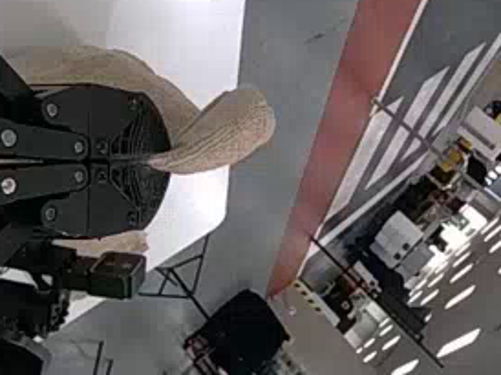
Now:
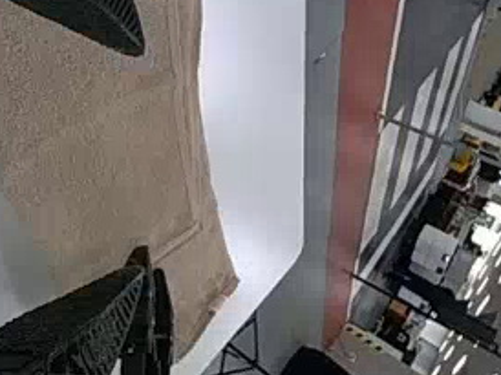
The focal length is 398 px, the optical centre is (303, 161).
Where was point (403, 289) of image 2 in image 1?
[359, 264]
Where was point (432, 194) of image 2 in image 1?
[413, 185]
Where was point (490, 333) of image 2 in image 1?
[419, 325]
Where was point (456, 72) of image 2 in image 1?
[468, 75]
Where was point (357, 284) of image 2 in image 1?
[314, 247]
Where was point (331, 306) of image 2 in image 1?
[285, 259]
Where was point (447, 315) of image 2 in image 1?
[387, 298]
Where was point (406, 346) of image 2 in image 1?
[347, 314]
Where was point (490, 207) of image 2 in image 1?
[468, 211]
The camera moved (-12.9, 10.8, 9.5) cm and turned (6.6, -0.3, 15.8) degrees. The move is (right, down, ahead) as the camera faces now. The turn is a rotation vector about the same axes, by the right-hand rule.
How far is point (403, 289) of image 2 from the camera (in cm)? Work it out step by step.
Match in image 1: (359, 264)
Lens distortion: small
Corrected for the turn = (359, 264) rotated by (-6.6, 0.3, -15.8) degrees = (396, 294)
Parallax in x = 396 - 403 = -7 px, too small to triangulate
Estimated depth: about 858.6 cm
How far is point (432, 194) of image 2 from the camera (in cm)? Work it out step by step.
Match in image 1: (413, 185)
Lens distortion: small
Corrected for the turn = (413, 185) rotated by (-6.6, 0.3, -15.8) degrees = (425, 199)
Parallax in x = 425 - 432 = -7 px, too small to triangulate
Estimated depth: about 893.0 cm
